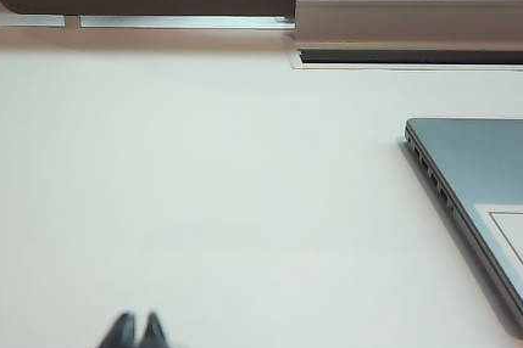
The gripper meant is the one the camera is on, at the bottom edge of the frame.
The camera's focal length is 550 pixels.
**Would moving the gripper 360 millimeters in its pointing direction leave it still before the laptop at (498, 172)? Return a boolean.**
False

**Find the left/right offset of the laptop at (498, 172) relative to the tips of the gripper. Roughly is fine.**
Right 231 millimeters.

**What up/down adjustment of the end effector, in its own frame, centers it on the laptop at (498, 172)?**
Down 158 millimeters.

